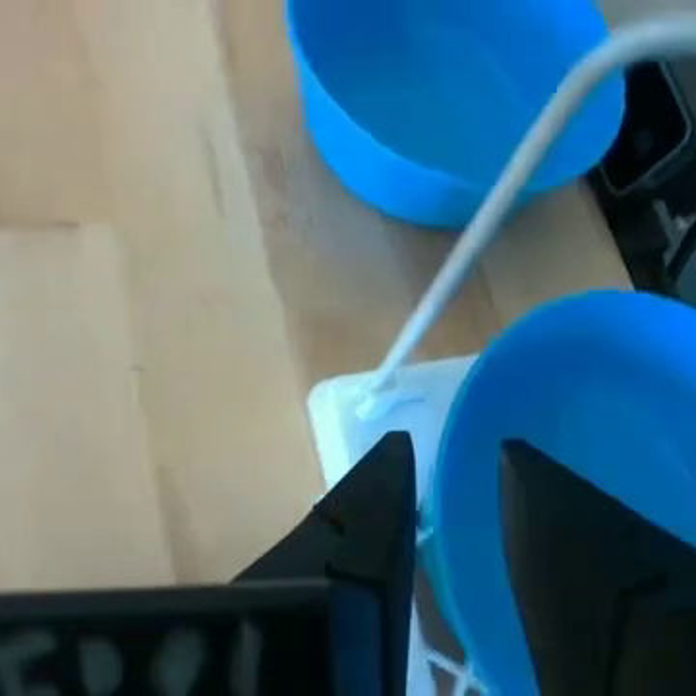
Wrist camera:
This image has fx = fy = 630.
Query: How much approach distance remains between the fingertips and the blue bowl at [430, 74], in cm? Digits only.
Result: 18.2
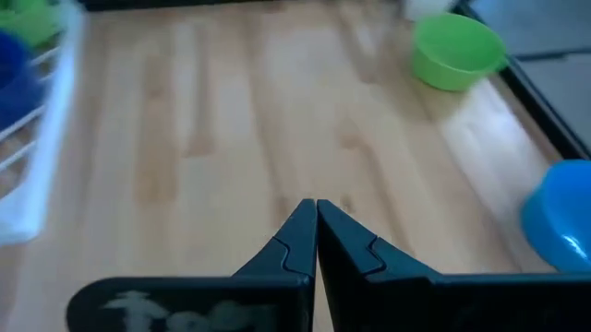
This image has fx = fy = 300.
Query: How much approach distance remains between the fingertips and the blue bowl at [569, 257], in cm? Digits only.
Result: 12.5
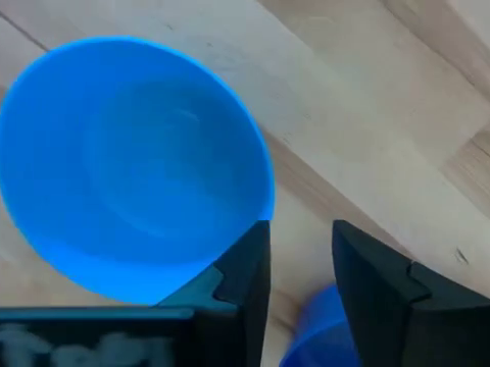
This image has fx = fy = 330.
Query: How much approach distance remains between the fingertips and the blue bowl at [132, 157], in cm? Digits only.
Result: 8.2
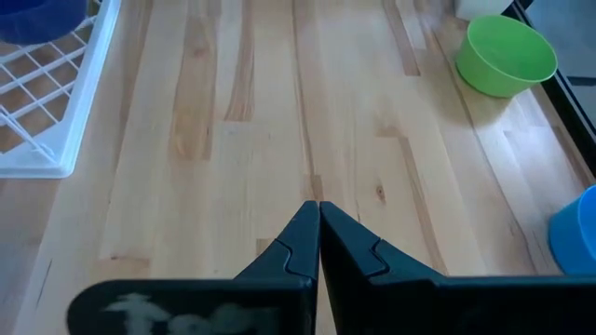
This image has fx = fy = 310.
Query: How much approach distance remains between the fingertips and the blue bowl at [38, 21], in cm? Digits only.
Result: 21.0
